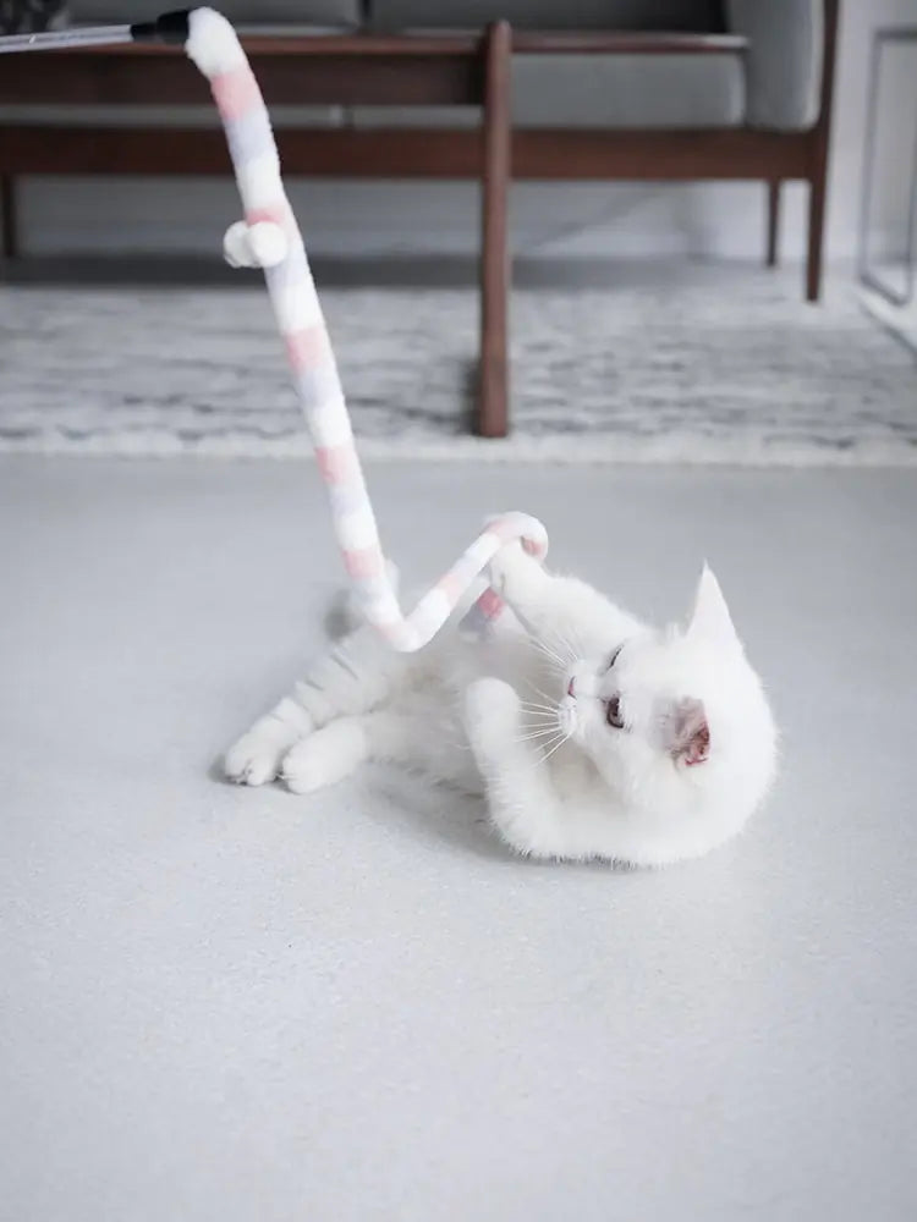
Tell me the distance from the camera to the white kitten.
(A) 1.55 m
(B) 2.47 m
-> (A) 1.55 m
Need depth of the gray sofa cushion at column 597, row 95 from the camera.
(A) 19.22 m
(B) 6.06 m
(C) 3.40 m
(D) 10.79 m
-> (C) 3.40 m
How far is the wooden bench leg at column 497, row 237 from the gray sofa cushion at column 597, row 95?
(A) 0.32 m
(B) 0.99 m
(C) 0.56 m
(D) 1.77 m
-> (B) 0.99 m
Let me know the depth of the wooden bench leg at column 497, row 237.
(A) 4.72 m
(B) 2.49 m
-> (B) 2.49 m
